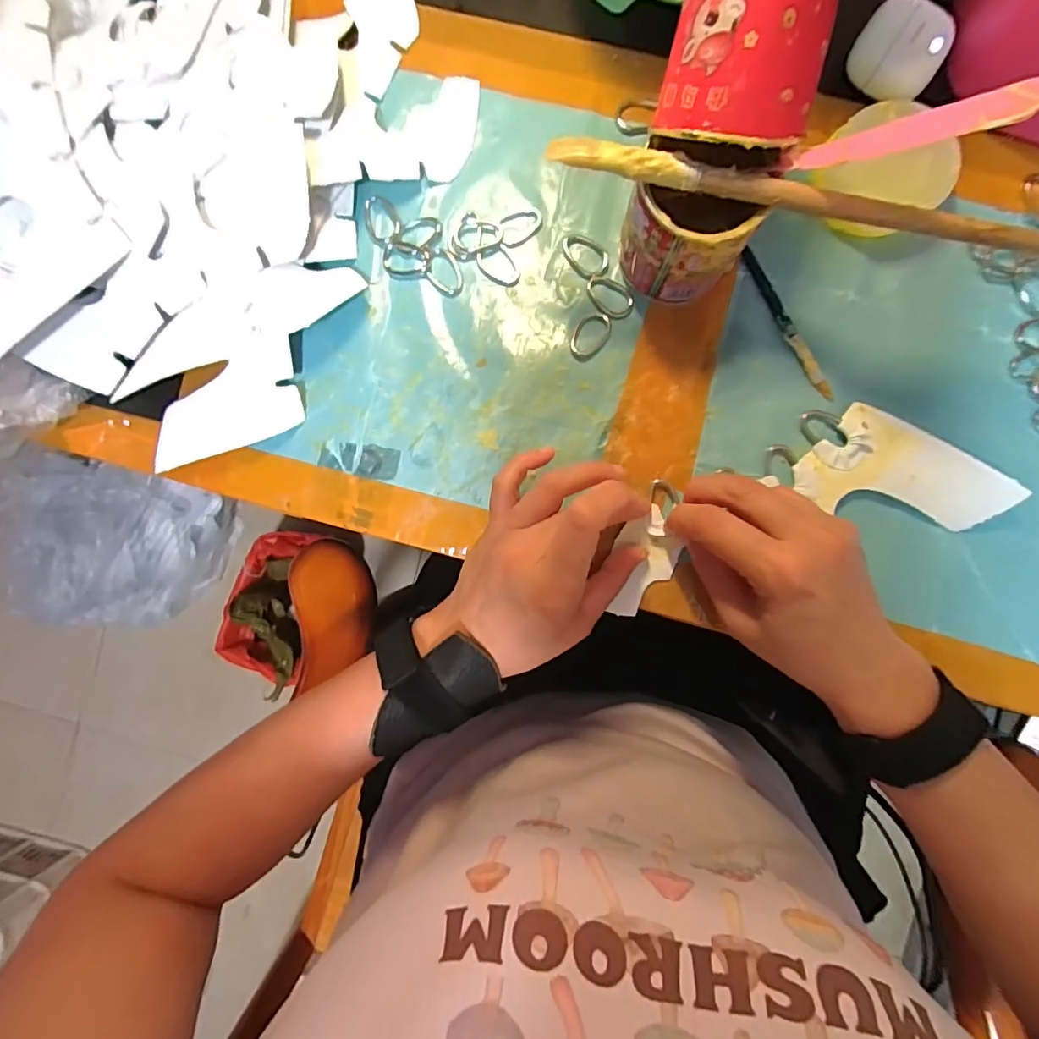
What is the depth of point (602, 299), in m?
0.30
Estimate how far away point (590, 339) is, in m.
0.30
